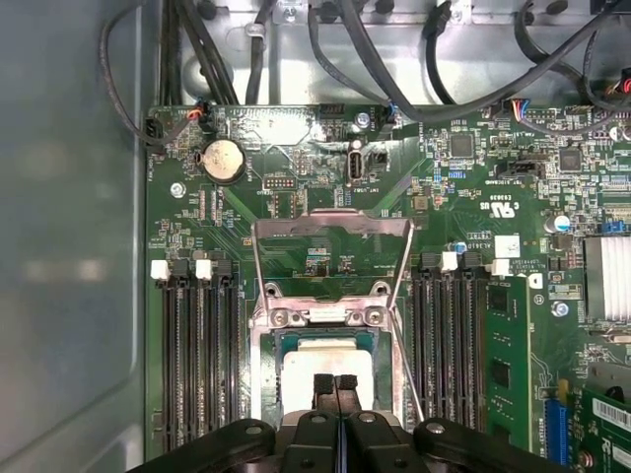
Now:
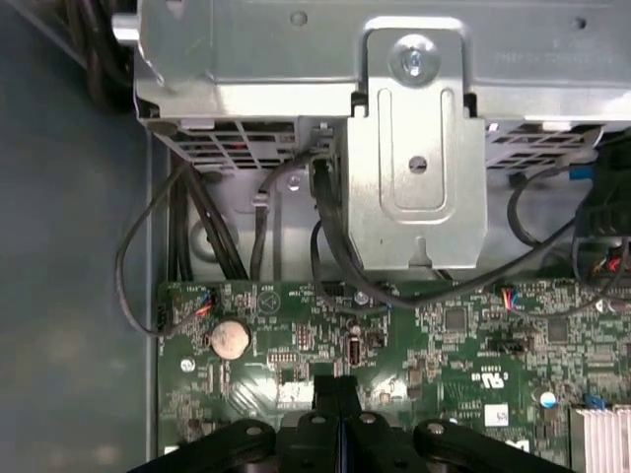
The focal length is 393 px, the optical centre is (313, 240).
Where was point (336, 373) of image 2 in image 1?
[337, 199]
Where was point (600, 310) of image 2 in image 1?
[615, 139]
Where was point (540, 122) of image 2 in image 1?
out of view
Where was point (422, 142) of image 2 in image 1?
out of view
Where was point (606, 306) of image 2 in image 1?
[621, 135]
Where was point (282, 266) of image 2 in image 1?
[278, 97]
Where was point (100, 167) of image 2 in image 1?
out of view
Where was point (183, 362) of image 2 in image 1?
[174, 186]
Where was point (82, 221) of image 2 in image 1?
out of view
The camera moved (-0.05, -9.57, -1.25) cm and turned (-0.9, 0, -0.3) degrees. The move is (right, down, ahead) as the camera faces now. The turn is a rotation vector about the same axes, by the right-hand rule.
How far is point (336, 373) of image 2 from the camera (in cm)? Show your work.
Match in image 1: (337, 199)
Lens distortion: small
With the camera's turn undone = (337, 199) rotated by (0.9, 0, 0.3) degrees = (337, 193)
Disparity in y = 193 − 373 = -180 px
Pixels from centre = 193 − 240 = -47 px
Depth = (focal length × move down − pixels from centre × move ahead) / disparity = (393 × (-9.57) − (-47) × (-1.25)) / (-180) = (-3761.01 − 58.75) / (-180) = -3819.76 / (-180) = 21.2 cm
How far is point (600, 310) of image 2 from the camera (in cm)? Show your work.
Match in image 1: (615, 139)
Lens distortion: small
With the camera's turn undone = (615, 139) rotated by (0.9, 0, 0.3) degrees = (617, 134)
Disparity in y = 134 − 310 = -176 px
Pixels from centre = 134 − 240 = -106 px
Depth = (focal length × move down − pixels from centre × move ahead) / disparity = (393 × (-9.57) − (-106) × (-1.25)) / (-176) = (-3761.01 − 132.5) / (-176) = -3893.51 / (-176) = 22.1 cm
